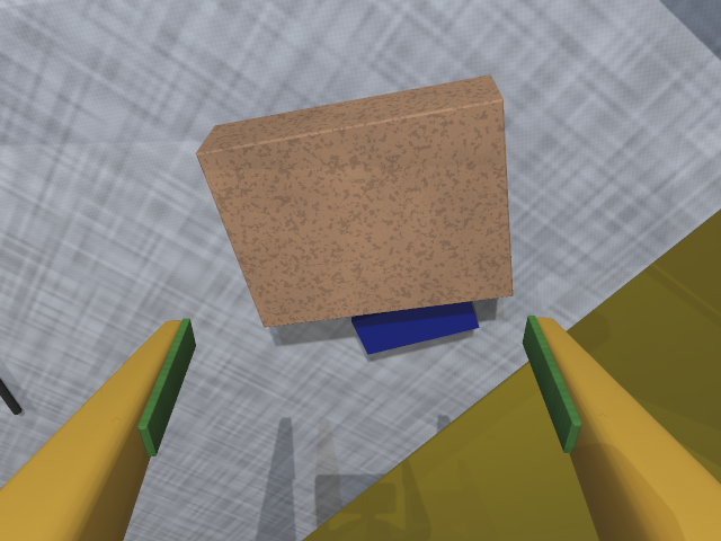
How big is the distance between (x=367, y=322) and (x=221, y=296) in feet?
0.294

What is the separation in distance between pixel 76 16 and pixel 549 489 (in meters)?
1.685

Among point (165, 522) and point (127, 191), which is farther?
point (165, 522)

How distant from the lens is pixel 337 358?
356 millimetres

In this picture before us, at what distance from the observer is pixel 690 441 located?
1.451m

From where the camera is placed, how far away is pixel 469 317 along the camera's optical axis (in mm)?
310

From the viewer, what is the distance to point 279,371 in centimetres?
36.5

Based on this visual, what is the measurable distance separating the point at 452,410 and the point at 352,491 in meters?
0.122

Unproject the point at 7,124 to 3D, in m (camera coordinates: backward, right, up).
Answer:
(-0.273, -0.174, 0.072)

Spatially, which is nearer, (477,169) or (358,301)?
(477,169)

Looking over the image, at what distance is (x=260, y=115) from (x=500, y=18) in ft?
0.381

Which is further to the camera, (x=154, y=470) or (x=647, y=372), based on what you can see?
(x=647, y=372)

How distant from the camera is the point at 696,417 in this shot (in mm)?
1398

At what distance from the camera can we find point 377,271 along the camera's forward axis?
0.272m

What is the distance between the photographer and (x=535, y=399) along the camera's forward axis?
4.539 feet

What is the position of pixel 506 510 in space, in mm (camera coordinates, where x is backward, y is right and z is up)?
(-1666, 439, -720)

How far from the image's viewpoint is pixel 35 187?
29.3 cm
